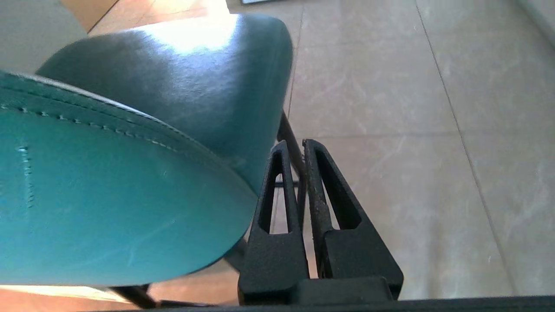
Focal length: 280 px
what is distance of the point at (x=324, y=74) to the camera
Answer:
124.1 cm, roughly.
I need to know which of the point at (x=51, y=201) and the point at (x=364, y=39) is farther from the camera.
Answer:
The point at (x=364, y=39) is more distant.
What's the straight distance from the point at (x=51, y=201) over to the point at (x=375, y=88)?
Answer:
About 116.2 cm, straight-line.
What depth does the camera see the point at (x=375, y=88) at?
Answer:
About 112.4 cm from the camera.
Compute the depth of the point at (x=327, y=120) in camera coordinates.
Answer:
107.4 cm.
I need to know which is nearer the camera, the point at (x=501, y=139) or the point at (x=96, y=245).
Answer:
The point at (x=96, y=245) is nearer the lens.
